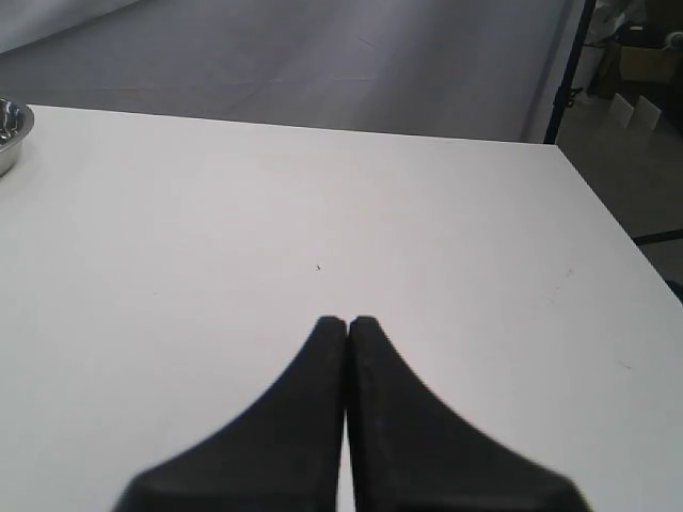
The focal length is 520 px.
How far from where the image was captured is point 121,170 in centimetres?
53.0

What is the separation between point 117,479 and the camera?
272mm

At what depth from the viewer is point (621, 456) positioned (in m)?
0.317

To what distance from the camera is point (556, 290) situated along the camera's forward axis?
44.0 cm

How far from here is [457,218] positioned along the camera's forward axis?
1.701ft

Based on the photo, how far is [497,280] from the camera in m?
0.443

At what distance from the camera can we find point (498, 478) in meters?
0.057

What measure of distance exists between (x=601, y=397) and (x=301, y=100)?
31.48 inches

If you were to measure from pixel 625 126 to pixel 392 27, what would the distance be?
7.147 ft

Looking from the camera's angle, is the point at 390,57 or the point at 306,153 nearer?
the point at 306,153

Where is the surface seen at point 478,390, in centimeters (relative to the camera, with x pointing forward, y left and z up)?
(34.5, -9.0, -10.2)

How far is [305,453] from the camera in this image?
63 mm

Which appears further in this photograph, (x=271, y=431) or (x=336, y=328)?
(x=336, y=328)

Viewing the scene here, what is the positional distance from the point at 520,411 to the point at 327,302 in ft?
0.499

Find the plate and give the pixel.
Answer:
[11, 128]

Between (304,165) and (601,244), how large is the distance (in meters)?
0.310

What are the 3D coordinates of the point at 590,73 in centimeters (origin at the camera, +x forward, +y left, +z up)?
(281.6, -132.9, 85.9)

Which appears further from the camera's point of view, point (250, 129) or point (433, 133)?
point (433, 133)
